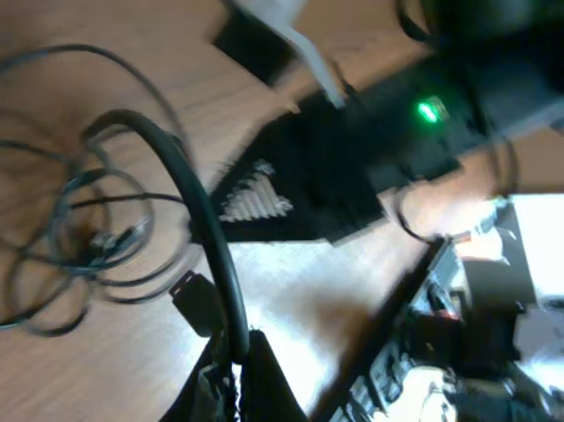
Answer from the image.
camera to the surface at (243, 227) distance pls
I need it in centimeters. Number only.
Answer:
20.8
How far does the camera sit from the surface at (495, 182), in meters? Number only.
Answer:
0.878
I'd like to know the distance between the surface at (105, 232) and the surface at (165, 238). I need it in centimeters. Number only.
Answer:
4.8
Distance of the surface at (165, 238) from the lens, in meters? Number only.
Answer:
0.311
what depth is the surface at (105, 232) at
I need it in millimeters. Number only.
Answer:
276
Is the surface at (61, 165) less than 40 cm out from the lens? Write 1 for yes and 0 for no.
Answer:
1
